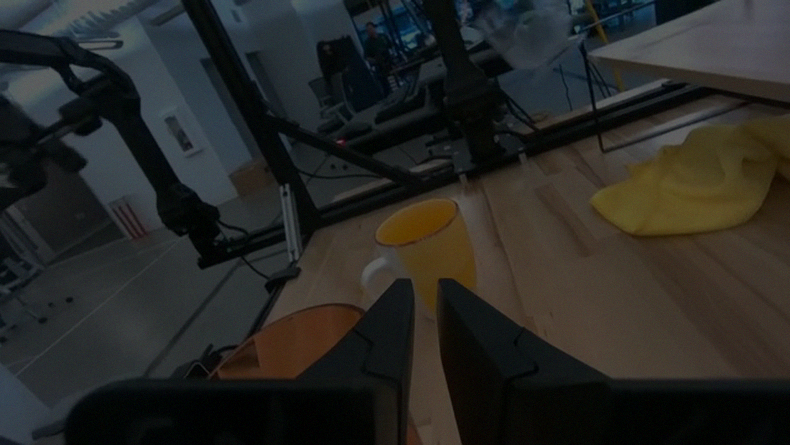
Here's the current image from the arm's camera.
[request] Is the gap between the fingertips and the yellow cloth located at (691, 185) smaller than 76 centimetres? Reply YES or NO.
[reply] YES
